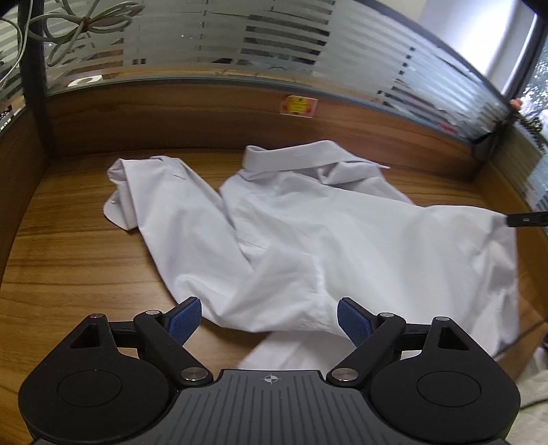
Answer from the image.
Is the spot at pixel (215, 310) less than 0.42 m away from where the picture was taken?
Yes.
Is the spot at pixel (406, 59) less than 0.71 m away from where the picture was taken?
Yes.
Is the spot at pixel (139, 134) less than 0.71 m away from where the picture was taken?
Yes.
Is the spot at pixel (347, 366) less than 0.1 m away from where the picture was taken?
Yes.
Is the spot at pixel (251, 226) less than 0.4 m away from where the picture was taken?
Yes.
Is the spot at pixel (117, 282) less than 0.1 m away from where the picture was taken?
No.
